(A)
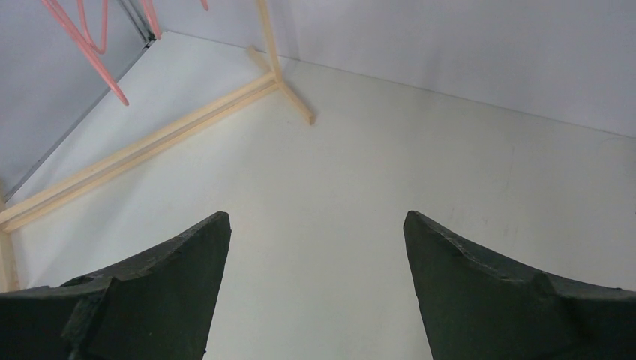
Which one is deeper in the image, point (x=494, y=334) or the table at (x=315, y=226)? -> table at (x=315, y=226)
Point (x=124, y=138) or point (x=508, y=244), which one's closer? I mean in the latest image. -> point (x=508, y=244)
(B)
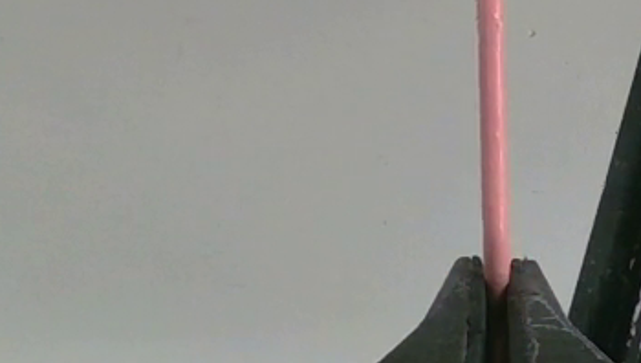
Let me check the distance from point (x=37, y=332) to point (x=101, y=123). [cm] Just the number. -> 11.6
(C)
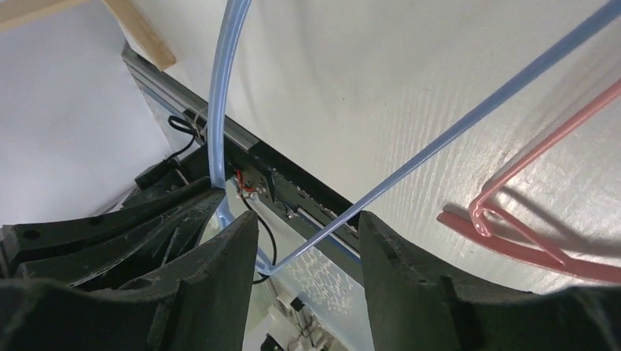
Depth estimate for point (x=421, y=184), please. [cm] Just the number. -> 24.0
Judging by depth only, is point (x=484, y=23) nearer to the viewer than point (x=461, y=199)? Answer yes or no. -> yes
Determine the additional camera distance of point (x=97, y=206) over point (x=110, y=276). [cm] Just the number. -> 54.6
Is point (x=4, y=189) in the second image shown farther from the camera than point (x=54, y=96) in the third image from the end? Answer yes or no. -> no
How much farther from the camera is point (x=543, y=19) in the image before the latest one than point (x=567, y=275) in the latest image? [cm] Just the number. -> 27.1
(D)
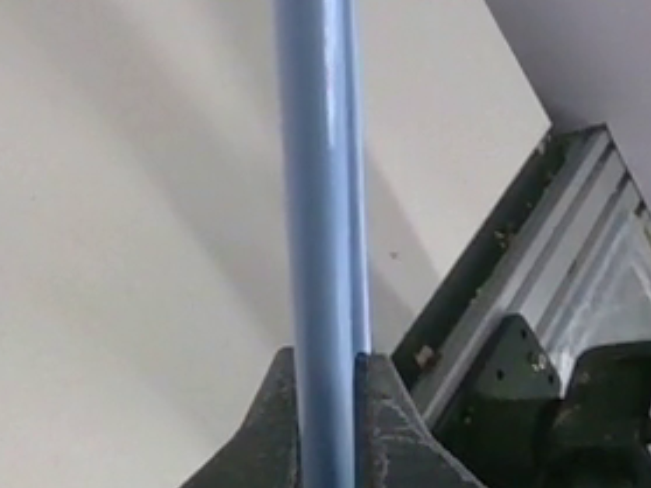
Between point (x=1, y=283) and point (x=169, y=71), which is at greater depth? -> point (x=169, y=71)
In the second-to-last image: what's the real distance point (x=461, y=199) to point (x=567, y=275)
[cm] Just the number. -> 7.2
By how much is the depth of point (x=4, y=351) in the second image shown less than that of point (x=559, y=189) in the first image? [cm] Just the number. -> 9.8
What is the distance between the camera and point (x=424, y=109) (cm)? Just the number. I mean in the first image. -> 66.6
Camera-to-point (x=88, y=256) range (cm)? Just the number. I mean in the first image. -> 55.9
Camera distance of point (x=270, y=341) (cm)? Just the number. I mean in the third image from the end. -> 46.1
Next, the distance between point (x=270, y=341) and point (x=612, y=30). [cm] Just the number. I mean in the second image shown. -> 27.7
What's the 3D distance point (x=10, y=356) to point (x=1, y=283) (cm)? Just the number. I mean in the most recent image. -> 3.1
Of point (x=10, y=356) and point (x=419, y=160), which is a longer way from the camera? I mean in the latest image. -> point (x=419, y=160)
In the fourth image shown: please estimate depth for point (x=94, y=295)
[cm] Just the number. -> 45.7
